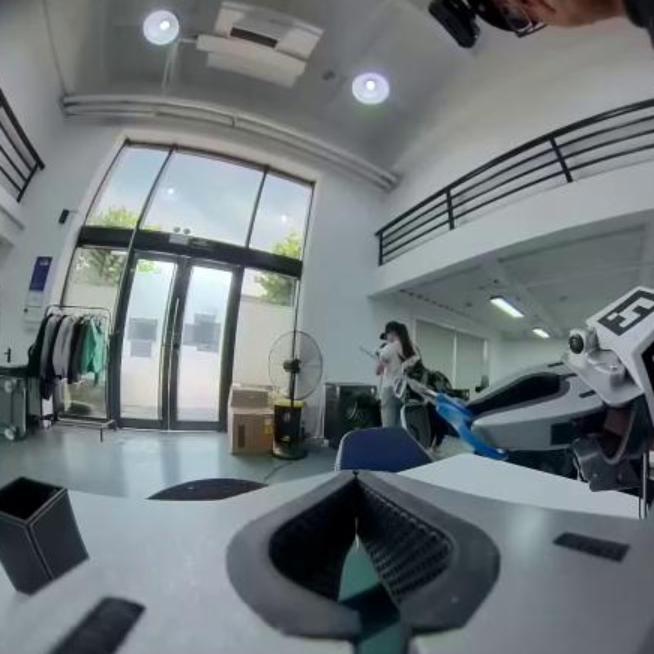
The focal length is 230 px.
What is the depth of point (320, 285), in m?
3.628
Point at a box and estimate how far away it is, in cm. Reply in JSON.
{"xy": [251, 425], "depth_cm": 250.6}
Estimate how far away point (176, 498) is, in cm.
46.8
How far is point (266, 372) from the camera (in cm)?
341.8
